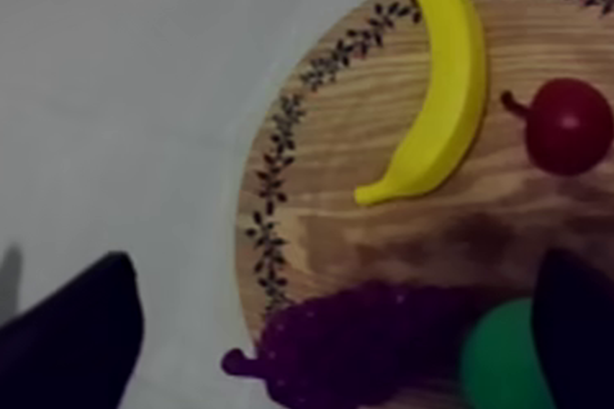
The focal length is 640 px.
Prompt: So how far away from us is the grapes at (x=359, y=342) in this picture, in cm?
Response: about 31.5 cm

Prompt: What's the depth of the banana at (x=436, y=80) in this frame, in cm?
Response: about 33.7 cm

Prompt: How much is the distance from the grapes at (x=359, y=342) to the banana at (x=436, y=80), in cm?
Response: about 14.3 cm

